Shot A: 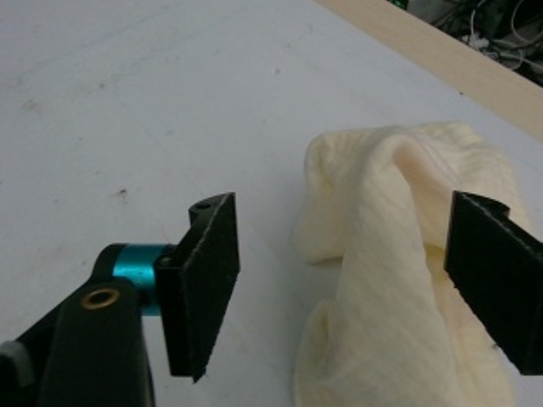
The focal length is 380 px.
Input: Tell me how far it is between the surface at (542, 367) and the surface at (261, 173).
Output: 206 millimeters
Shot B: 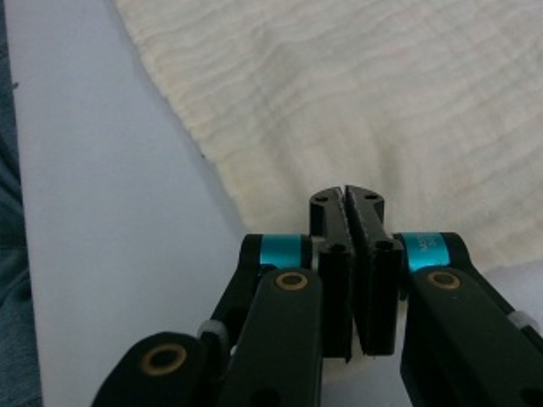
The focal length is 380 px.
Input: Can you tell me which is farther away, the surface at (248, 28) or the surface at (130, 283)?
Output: the surface at (248, 28)
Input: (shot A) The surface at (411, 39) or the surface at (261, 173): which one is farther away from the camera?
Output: the surface at (411, 39)
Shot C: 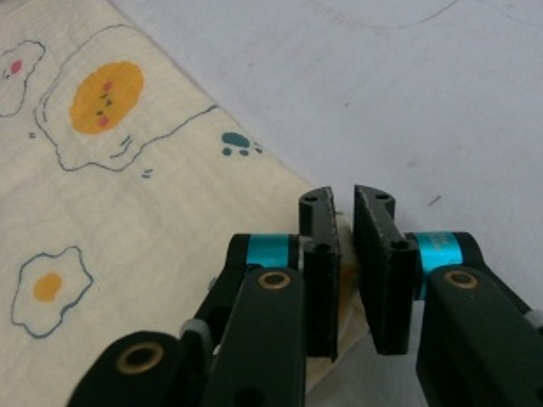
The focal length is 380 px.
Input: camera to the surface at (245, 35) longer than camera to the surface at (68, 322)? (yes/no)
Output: yes
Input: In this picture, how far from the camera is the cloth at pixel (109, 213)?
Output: 144 millimeters
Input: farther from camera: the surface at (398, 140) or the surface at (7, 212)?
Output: the surface at (7, 212)
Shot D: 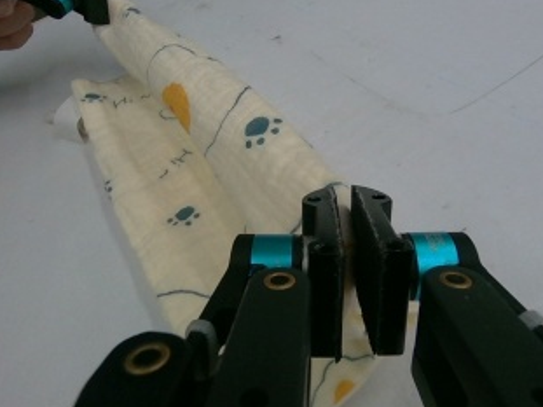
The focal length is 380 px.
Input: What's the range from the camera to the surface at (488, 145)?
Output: 183 millimeters
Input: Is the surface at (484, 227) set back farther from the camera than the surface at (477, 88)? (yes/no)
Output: no
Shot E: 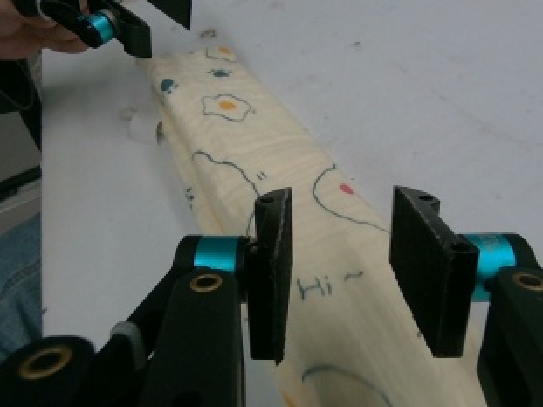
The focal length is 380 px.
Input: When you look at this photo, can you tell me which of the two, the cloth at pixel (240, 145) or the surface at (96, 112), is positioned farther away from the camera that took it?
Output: the surface at (96, 112)
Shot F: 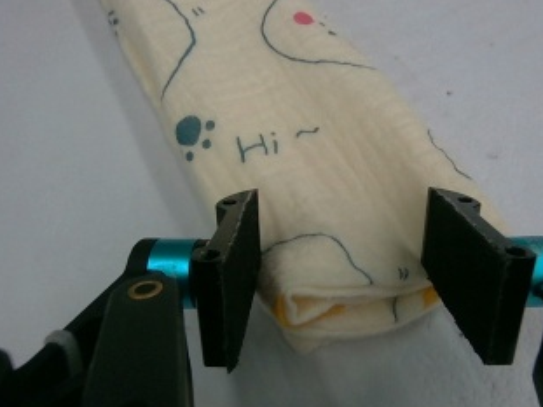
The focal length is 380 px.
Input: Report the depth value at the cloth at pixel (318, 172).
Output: 109 millimeters
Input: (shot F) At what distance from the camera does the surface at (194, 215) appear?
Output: 120 millimeters
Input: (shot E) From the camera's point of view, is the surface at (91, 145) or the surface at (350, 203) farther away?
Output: the surface at (91, 145)
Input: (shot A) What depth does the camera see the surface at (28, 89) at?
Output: 327 millimeters
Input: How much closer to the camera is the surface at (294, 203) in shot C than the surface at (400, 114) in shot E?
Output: 118 millimeters
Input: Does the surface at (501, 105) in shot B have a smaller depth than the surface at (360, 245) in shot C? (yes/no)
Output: no
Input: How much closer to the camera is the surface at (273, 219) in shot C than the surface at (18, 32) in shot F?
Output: 88 millimeters
